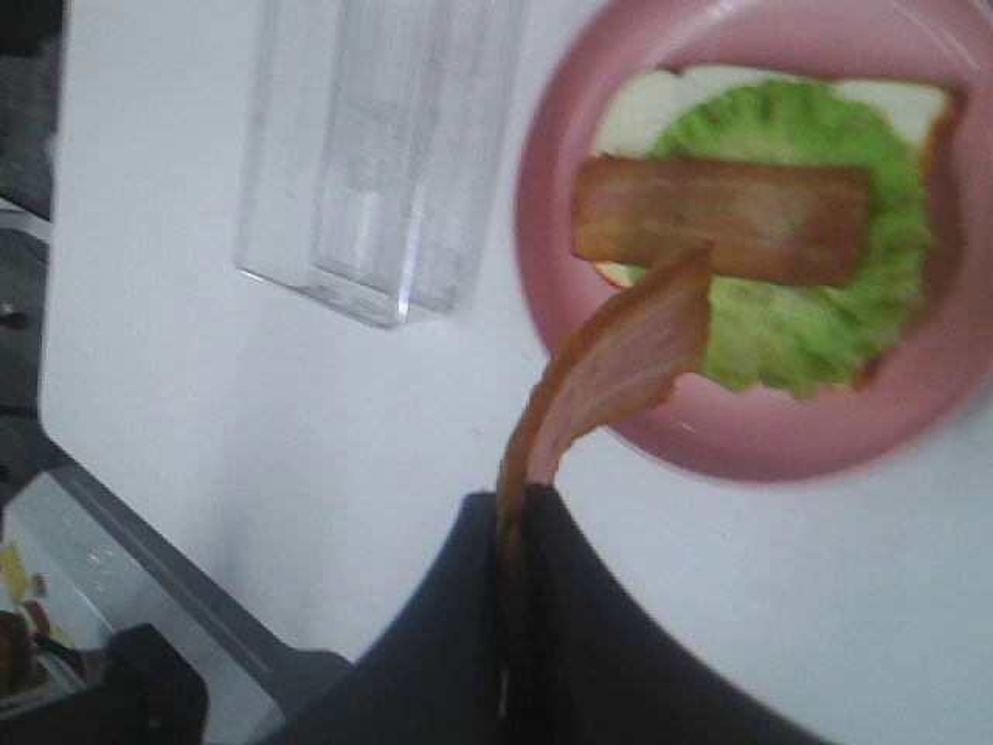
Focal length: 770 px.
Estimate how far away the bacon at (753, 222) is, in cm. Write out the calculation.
True size ≈ 12.0 cm
Edges: (572, 214), (866, 228)
Size in pixels = √((866 − 572)² + (228 − 214)²) = 294 px
Depth = focal length × true size ÷ size in pixels = 770 × 12.0 ÷ 294 = 31.4 cm
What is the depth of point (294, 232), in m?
0.495
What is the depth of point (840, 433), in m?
0.301
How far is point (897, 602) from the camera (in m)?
0.298
